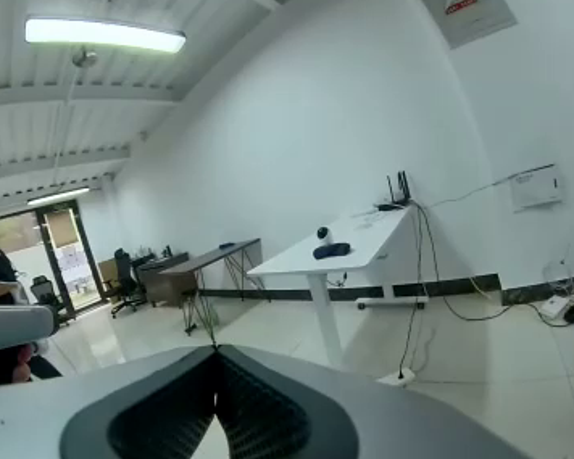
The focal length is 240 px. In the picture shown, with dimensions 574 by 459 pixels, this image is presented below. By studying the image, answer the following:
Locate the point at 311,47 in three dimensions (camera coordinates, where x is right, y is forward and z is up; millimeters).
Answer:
(262, 1681, 1404)

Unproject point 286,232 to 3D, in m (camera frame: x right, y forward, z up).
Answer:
(-0.005, 2.306, -0.030)

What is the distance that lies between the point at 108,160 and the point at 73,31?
284.4 cm

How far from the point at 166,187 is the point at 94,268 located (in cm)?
248.4

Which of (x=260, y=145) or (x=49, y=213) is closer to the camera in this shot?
(x=260, y=145)

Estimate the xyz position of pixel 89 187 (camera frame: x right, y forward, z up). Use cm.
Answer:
(-356.8, 347.6, 79.7)

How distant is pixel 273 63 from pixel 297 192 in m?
1.142

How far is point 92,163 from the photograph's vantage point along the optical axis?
2971mm

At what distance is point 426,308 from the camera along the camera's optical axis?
5.366 ft

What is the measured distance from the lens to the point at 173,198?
3.085 m

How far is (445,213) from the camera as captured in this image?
1559mm

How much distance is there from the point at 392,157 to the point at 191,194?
226.0cm

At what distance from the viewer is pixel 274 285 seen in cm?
252.5

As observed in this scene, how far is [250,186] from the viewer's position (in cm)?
236.7

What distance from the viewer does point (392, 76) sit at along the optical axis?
1.497m

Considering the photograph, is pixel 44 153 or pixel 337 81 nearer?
pixel 337 81

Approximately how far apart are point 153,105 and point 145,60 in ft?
2.902

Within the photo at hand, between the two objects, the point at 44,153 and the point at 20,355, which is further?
the point at 44,153

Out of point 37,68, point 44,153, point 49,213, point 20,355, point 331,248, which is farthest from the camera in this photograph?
point 49,213

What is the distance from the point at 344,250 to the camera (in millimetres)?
971

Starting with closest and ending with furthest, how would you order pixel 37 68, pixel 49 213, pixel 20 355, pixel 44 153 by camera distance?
pixel 20 355 < pixel 37 68 < pixel 44 153 < pixel 49 213

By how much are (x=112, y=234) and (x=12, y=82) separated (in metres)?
3.541

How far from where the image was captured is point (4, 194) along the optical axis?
236.6 cm
